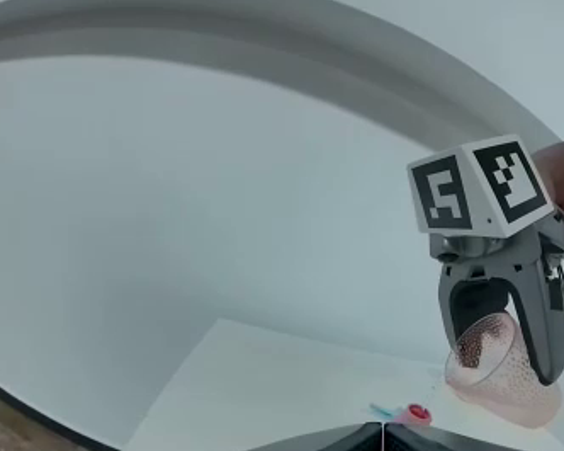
**Tell me the distance from the viewpoint to point (383, 325).**
around 24.4 in

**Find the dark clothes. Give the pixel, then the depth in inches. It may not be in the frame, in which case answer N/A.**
N/A

**white table visible?**
yes

**Point to any container. It may not be in the frame, in which case answer N/A.**
(418, 414)

